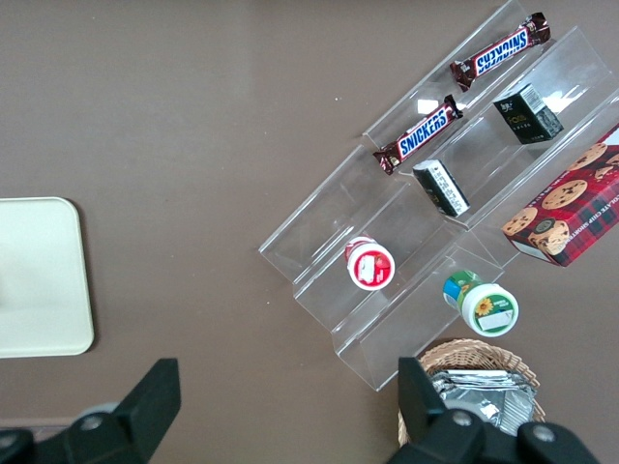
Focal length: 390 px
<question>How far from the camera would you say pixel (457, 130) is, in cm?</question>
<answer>56.6 cm.</answer>
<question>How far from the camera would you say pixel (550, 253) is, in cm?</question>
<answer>36.0 cm.</answer>
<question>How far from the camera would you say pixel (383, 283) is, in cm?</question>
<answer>41.5 cm.</answer>
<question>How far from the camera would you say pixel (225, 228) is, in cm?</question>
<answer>60.5 cm.</answer>
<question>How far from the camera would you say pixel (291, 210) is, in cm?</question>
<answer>60.3 cm.</answer>
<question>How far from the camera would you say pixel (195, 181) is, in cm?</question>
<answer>59.4 cm.</answer>
